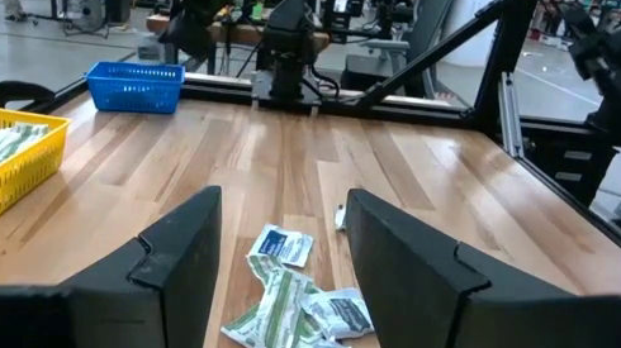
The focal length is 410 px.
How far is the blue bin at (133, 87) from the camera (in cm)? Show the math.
Real size ≈ 14.4 cm
Edge pixels: (87, 85), (180, 89)
Size in pixels = √((180 − 87)² + (89 − 85)²) = 93 px
Distance = focal length × real size ÷ size in pixels = 410 × 14.4 ÷ 93 = 63.5 cm
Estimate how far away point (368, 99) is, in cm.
75.2
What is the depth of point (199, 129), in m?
0.636
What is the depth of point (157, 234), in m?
0.077
